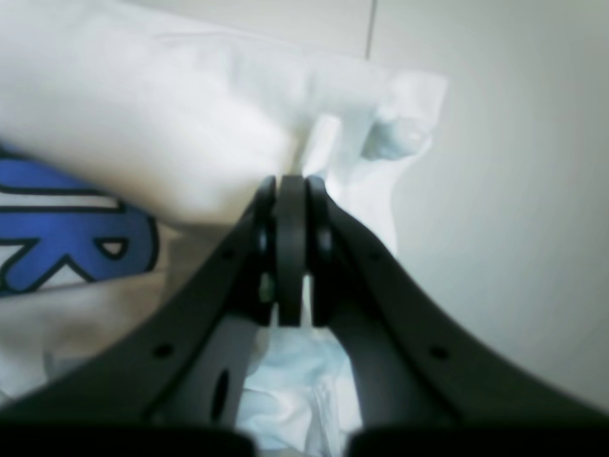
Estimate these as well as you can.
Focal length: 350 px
**Question:** Check whether the distance from the camera to the surface at 112,294 exceeds 8cm.
Options: Yes | No
**Answer:** Yes

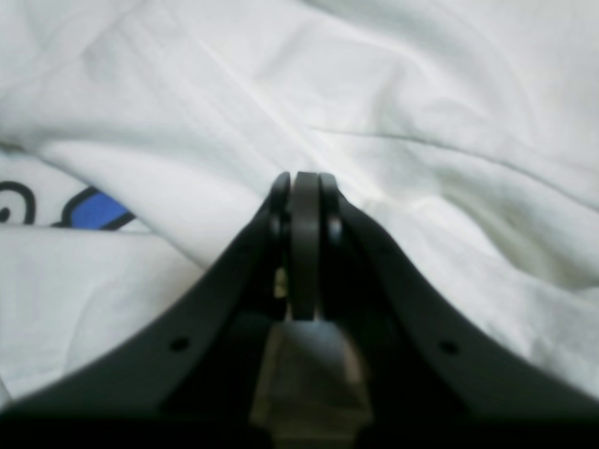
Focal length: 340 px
**Question:** Check whether the distance from the camera to the surface at 598,101 exceeds 7cm.
Options: No | Yes
**Answer:** Yes

